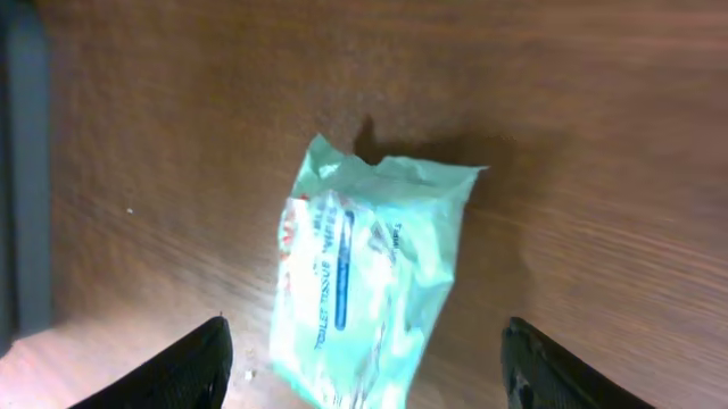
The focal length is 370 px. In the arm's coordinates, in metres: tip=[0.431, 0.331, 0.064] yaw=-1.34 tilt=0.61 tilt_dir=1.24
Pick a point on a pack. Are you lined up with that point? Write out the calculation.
Pack: at (370, 278)
Where the gripper would land if it went straight down: (419, 290)
Gap right in the image ≈ -0.018 m
Gap up in the image ≈ 0.003 m
Image right, in the arm's axes = (cos(yaw), sin(yaw)) = (cos(-1.34), sin(-1.34)) = (0.229, -0.973)
Image up, in the arm's axes = (-sin(yaw), cos(yaw)) = (0.973, 0.229)
Move = gap right * image right + gap up * image up = -0.018 * (0.229, -0.973) + 0.003 * (0.973, 0.229) = (-0.001, 0.018) m
Goal = tip + move = (0.431, 0.331) + (-0.001, 0.018) = (0.430, 0.349) m
Length of the move = sqrt((-0.001)^2 + 0.018^2) = 0.018 m
Lined up (within 0.02 m)? 0.018 < 0.02, so yes
